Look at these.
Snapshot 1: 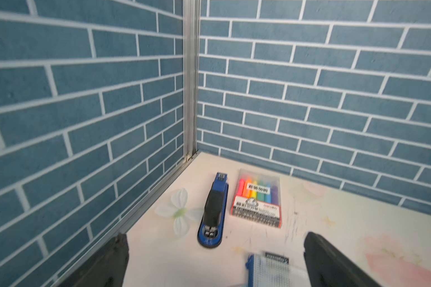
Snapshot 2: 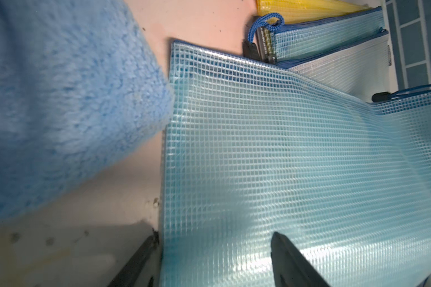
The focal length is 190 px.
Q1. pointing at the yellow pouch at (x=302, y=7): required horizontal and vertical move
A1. Right 87mm, then up 107mm.

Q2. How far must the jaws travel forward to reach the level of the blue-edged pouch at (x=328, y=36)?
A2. 178mm.

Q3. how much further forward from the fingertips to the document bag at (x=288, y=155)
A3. 52mm.

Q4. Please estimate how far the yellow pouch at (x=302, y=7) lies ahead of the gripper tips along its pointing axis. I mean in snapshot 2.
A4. 159mm.

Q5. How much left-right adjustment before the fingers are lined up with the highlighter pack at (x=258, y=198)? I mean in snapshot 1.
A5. Right 85mm.

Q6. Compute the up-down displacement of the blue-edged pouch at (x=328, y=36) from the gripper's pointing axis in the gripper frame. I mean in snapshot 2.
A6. Up 81mm.

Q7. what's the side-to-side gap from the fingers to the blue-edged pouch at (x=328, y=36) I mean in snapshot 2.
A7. Right 131mm.

